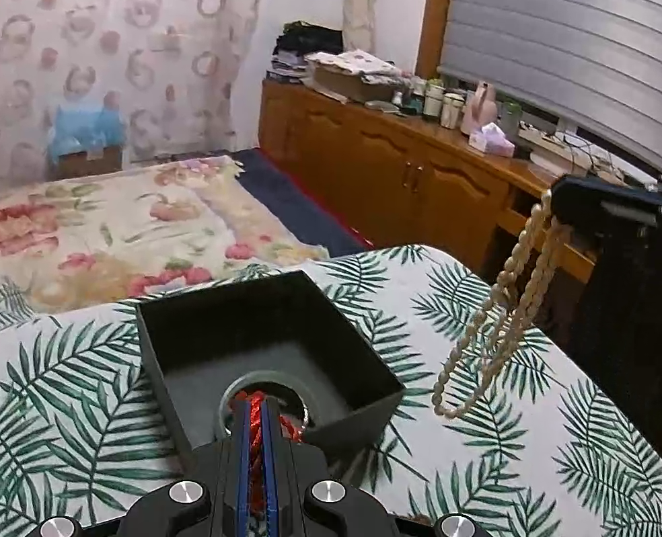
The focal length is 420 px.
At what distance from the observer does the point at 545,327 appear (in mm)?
1502

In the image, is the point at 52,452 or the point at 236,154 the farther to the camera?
the point at 236,154

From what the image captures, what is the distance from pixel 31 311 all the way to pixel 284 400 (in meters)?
0.618

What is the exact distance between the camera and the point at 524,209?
4.230 feet

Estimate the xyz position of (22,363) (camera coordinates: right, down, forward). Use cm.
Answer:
(-22.3, 6.6, 23.6)

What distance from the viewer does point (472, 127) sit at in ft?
5.062

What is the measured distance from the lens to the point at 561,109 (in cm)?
145.6

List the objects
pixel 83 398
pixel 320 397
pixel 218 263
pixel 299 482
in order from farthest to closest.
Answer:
pixel 218 263 > pixel 320 397 > pixel 83 398 > pixel 299 482

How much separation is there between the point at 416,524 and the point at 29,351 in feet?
0.980

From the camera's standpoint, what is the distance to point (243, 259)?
92.2 centimetres

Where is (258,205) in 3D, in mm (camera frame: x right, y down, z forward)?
(-212, -187, 1208)

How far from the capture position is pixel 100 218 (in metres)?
0.994

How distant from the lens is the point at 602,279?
0.742 meters

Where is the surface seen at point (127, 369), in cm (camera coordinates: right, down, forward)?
(-14.4, 7.1, 26.4)

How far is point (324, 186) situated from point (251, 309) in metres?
1.738

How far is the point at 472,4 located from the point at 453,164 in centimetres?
94.2

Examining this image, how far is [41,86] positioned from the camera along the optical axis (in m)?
1.441

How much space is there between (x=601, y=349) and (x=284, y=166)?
1828 millimetres

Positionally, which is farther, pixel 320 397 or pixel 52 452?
pixel 320 397

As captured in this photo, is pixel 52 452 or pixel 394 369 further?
pixel 394 369

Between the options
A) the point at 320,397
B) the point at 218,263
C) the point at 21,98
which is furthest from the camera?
the point at 21,98

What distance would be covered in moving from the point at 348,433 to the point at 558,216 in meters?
0.159

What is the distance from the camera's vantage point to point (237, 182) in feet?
4.333
